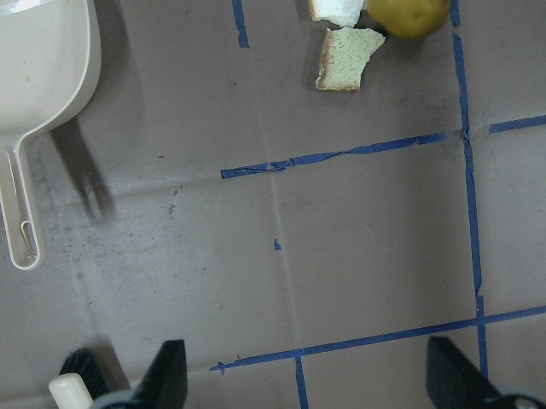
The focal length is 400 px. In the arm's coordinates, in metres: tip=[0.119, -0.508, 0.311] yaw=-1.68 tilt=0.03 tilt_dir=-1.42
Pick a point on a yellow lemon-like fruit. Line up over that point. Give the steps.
Yellow lemon-like fruit: pixel (408, 19)
Spot straight below the gripper: (278, 225)
Offset right in the image ≈ 0.133 m
Offset up in the image ≈ 0.215 m
Image right, in the arm's axes = (cos(yaw), sin(yaw)) = (cos(-1.68), sin(-1.68)) = (-0.109, -0.994)
Image up, in the arm's axes = (-sin(yaw), cos(yaw)) = (0.994, -0.109)
Move = offset right × image right + offset up × image up = 0.133 × (-0.109, -0.994) + 0.215 × (0.994, -0.109) = (0.199, -0.156) m
Goal = tip + move = (0.119, -0.508) + (0.199, -0.156) = (0.318, -0.664) m
Length of the move = √(0.199² + (-0.156)²) = 0.253 m
Lined up before moving (within 0.02 m)? 0.253 ≥ 0.02, so no
